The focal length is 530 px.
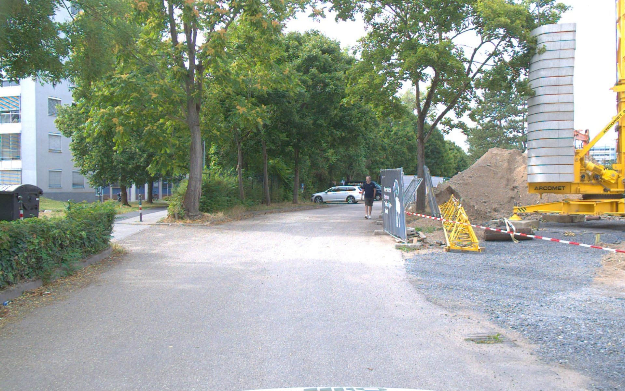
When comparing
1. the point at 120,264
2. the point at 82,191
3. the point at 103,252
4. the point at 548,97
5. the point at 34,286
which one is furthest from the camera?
the point at 82,191

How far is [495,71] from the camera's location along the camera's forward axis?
58.1 ft

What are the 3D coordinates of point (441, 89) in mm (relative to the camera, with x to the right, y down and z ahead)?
(5342, -4208, 22568)

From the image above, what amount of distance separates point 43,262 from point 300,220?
46.9 ft

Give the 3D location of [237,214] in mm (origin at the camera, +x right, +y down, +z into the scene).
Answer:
(-3618, 932, 23591)

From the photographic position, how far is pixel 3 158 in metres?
46.4

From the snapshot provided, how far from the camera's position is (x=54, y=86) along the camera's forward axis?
416 inches

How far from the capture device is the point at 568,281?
906 centimetres

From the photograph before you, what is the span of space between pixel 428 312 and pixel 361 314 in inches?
35.8

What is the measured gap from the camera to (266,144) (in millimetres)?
31359

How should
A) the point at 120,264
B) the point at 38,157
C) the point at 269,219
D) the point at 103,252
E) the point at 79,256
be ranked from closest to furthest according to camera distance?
the point at 79,256, the point at 120,264, the point at 103,252, the point at 269,219, the point at 38,157

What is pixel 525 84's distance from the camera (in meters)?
20.0

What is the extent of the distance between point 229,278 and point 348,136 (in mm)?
25617

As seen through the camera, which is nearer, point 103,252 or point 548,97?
point 103,252

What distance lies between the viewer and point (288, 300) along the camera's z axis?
721 centimetres

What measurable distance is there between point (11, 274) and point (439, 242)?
10.3m

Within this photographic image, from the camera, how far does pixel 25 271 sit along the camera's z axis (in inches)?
291

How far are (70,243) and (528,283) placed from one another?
7.89 metres

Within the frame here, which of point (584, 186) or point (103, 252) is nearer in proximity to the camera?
point (103, 252)

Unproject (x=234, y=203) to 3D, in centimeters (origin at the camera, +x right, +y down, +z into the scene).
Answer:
(-401, 53, 2539)

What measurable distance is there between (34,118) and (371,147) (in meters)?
32.6

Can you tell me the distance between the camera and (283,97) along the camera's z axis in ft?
80.8

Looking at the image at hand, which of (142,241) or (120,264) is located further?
(142,241)
